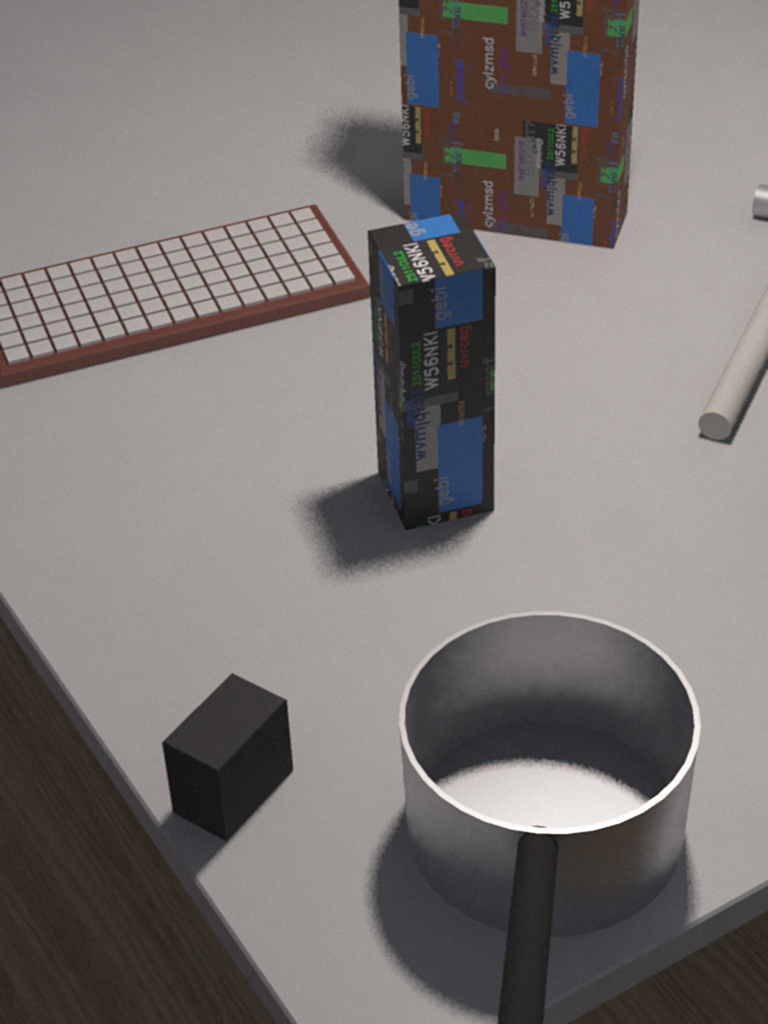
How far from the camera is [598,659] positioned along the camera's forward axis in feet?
3.980

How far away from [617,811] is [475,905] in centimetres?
11.6

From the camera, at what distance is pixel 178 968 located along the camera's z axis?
7.392ft

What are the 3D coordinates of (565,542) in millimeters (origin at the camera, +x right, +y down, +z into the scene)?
(125, 21, 1388)

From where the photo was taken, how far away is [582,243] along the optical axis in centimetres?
165.9

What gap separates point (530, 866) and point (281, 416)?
54.0cm

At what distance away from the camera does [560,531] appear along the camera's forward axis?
139.7 centimetres

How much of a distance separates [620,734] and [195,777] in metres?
0.265

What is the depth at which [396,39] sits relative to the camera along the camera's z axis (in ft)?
6.338

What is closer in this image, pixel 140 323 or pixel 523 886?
pixel 523 886

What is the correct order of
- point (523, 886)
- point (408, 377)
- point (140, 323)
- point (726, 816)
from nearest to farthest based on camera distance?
1. point (523, 886)
2. point (726, 816)
3. point (408, 377)
4. point (140, 323)

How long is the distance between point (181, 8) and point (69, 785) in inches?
38.34

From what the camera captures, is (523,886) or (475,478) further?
(475,478)

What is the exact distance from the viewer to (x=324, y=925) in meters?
1.151

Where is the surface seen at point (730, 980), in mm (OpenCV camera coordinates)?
(382, 517, 2218)

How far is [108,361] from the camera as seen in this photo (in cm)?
156.0

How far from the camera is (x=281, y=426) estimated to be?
1494 mm
